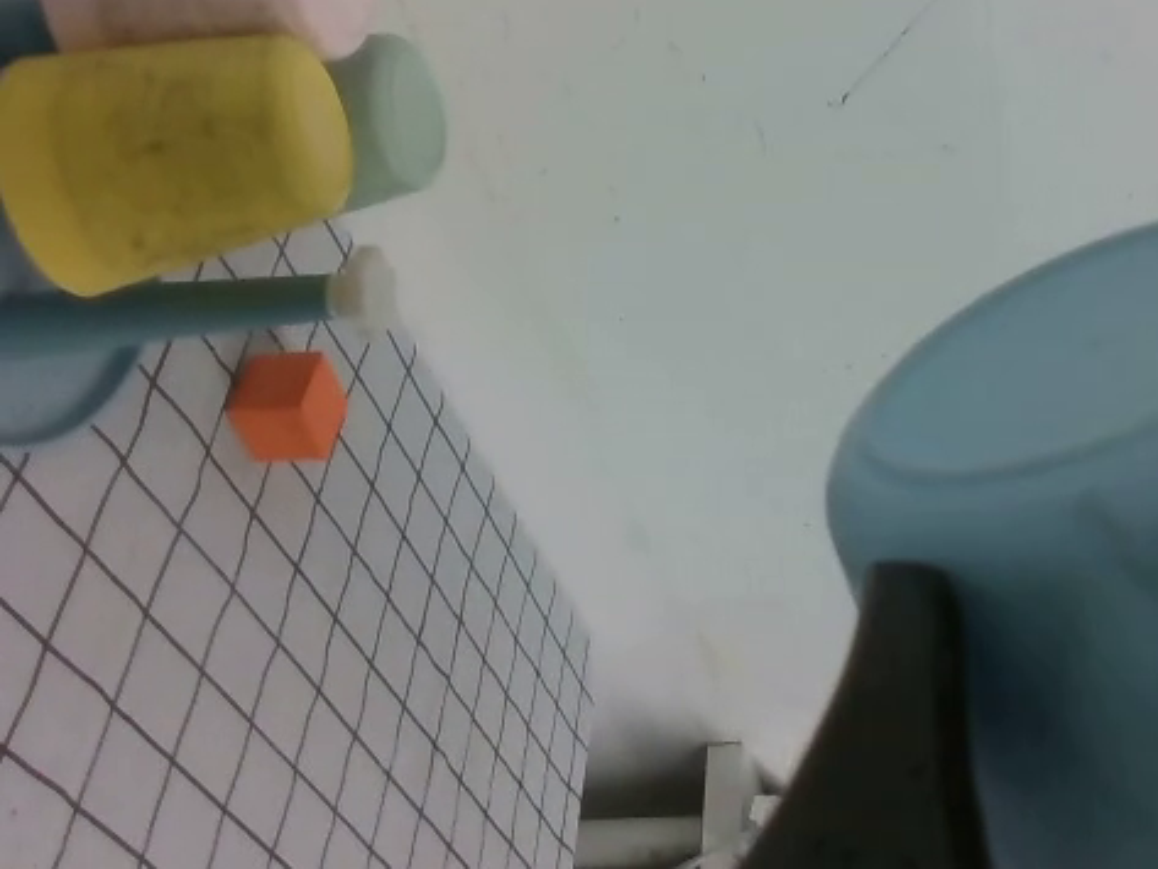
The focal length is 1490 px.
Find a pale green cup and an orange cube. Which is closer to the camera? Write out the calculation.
Pale green cup: at (395, 123), depth ≈ 57.0 cm
Orange cube: at (290, 405), depth ≈ 71.1 cm
Compare the depths: 57.0 < 71.1
Closer to the camera: pale green cup
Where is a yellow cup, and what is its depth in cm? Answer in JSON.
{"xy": [160, 162], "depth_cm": 47.9}
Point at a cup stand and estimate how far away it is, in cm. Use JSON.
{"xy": [50, 368], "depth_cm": 59.4}
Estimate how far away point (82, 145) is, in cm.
47.6
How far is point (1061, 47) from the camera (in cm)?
73.4
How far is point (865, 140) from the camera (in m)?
0.783
